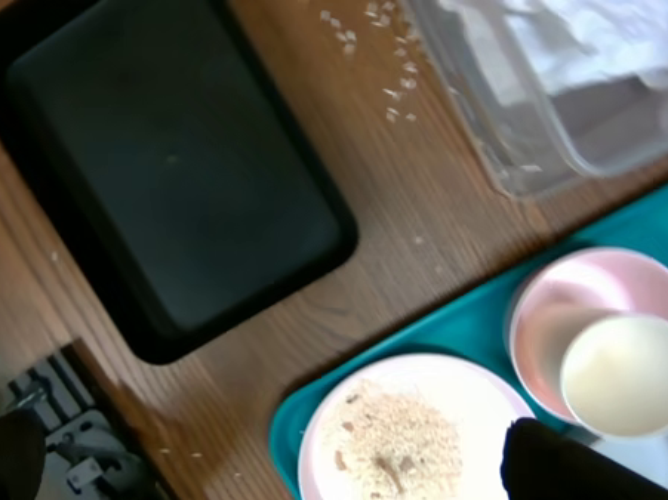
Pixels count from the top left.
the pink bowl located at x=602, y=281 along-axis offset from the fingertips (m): 0.215
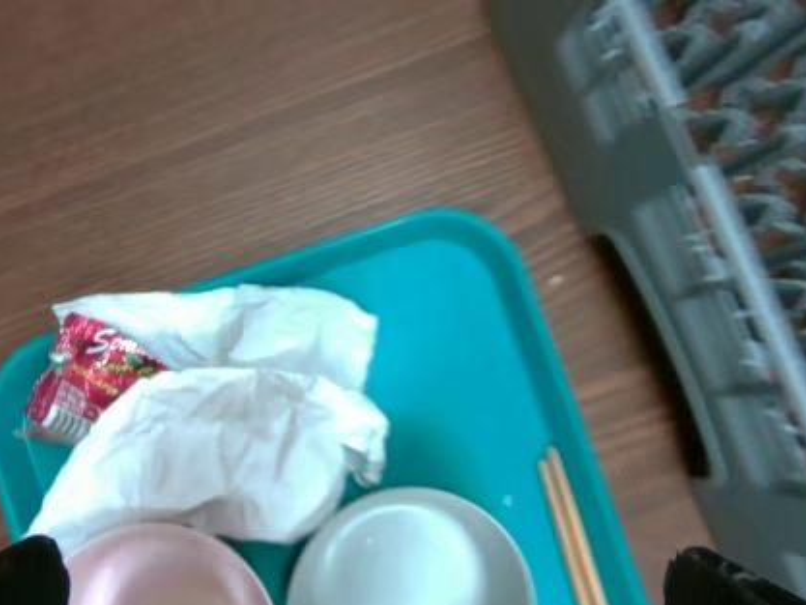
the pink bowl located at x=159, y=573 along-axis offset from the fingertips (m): 0.147
